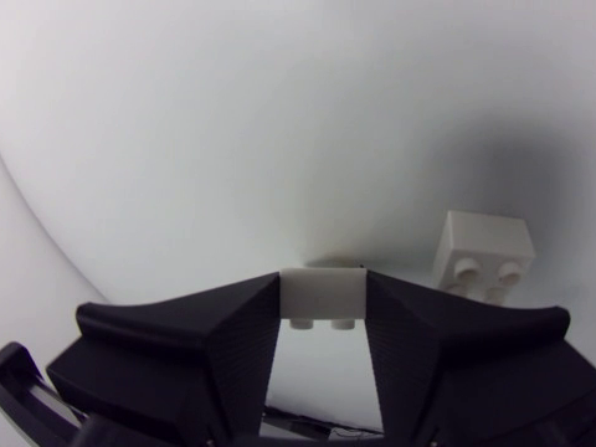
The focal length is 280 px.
Estimate depth: the small white brick seen at (323, 302). Tell me briefly.

Depth: 10.3 cm.

Give the depth of pixel (170, 227) relative to the camera. Tell me briefly.

Around 16.2 cm.

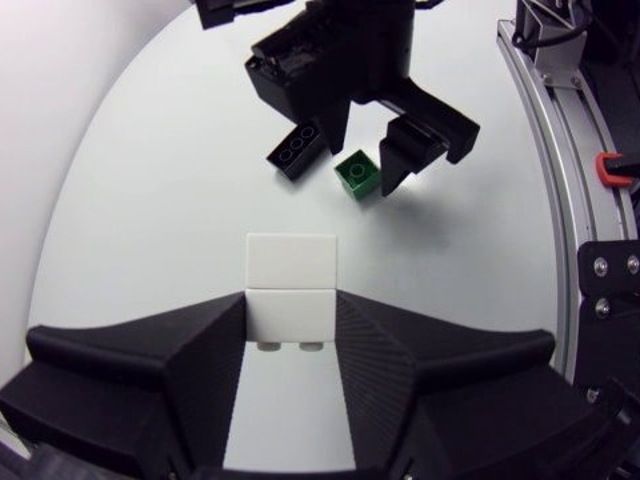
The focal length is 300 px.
Estimate depth: the white brick seen at (291, 264). Tell me briefly.

Depth: 10.5 cm.

Give the depth of pixel (330, 120) relative to the camera. Tell me briefly.

Around 22.7 cm.

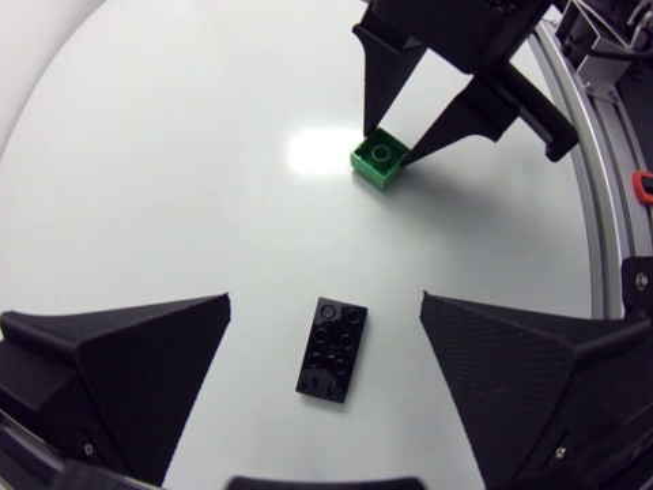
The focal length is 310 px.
Estimate depth: the green brick seen at (378, 157). Tell me briefly.

Depth: 21.4 cm.

Give the depth of pixel (308, 227) relative to the camera. Tell me briefly.

Around 22.1 cm.

